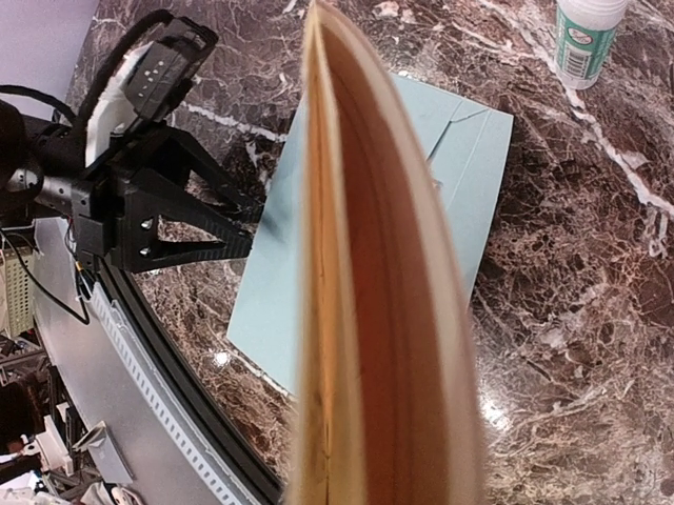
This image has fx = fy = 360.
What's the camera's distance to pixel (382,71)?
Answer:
It's about 18.3 cm away.
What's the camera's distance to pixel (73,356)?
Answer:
It's about 52.9 cm away.
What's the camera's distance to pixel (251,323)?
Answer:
It's about 25.7 cm away.
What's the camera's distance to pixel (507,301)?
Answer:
It's about 16.5 cm away.
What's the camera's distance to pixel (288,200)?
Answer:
It's about 22.6 cm away.
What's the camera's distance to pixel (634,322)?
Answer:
It's about 12.9 cm away.
